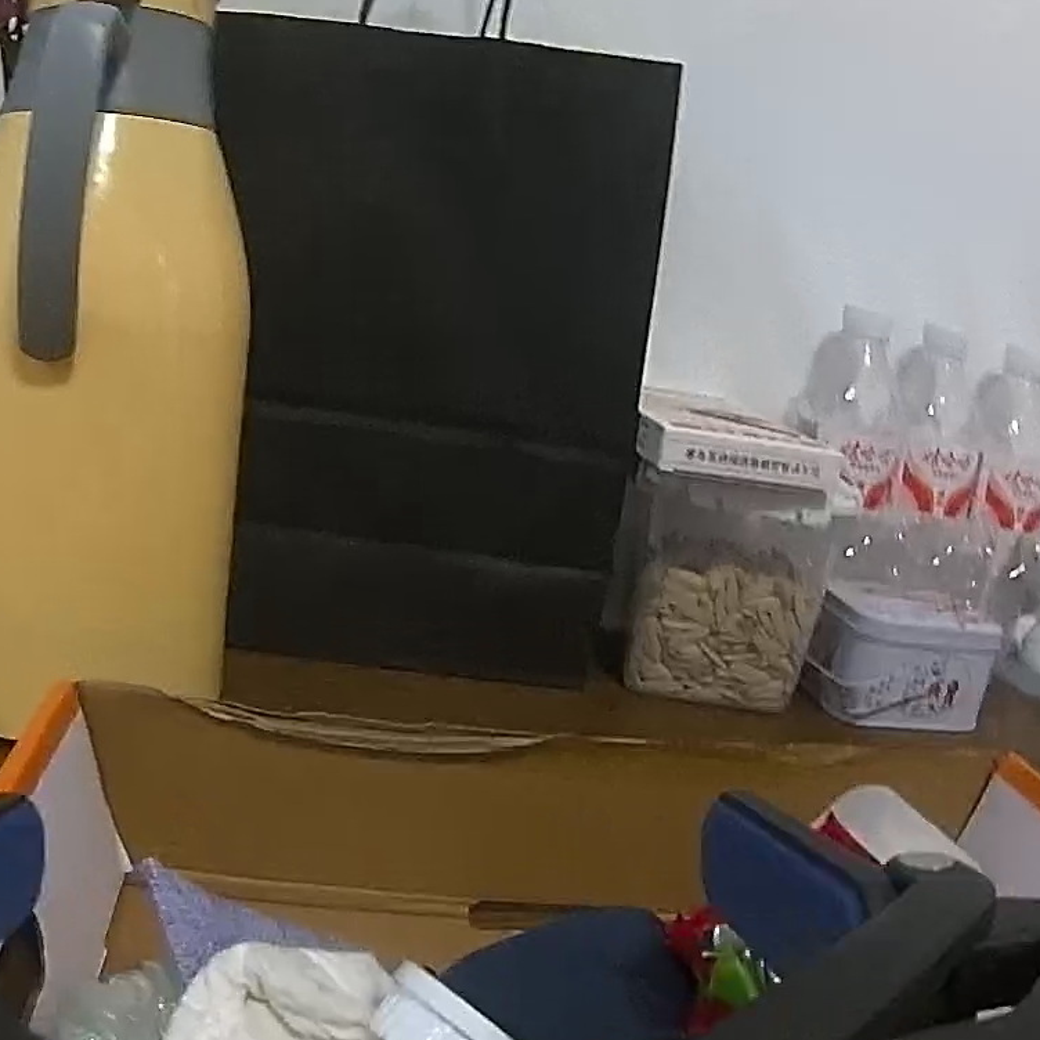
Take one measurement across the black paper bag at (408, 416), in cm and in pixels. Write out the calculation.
True span ≈ 32.7 cm
Opposite edges: (382, 663), (450, 37)
Span in the image = √((450 - 382)² + (663 - 37)²) = 630 px
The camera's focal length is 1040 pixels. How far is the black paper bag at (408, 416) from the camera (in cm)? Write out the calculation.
Depth = focal length × true span / span in the image = 1040 × 32.7 / 630 = 54.0 cm
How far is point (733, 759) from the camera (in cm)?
32.0
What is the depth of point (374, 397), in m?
0.520
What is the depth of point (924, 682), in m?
0.524
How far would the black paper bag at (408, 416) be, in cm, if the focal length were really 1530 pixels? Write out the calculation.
Depth = focal length × true span / span in the image = 1530 × 32.7 / 630 = 79.4 cm
